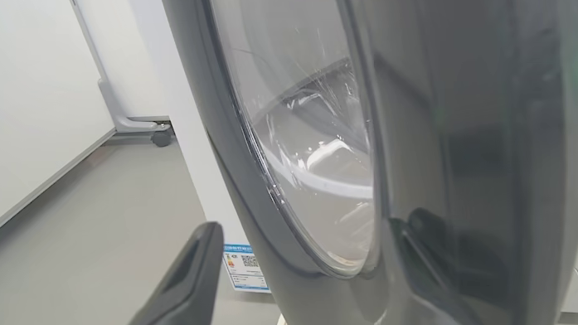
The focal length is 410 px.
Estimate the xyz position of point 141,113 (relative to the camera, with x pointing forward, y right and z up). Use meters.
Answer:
(1.408, -0.508, 0.166)

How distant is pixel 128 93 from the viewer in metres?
1.376

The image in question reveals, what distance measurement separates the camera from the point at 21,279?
869mm

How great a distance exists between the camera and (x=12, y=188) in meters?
1.083

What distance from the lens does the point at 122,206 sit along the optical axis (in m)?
1.073

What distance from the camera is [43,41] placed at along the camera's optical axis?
1.157m

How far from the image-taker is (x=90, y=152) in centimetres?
133.6

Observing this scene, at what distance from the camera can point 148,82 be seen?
1.331 meters

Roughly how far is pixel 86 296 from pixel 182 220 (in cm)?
26.2

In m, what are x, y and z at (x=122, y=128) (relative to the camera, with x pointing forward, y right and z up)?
(1.423, -0.581, 0.116)

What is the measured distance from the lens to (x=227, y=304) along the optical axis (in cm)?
71.9

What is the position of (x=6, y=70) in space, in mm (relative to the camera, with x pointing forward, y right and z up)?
(1060, -737, 240)

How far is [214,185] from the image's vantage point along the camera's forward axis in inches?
23.37
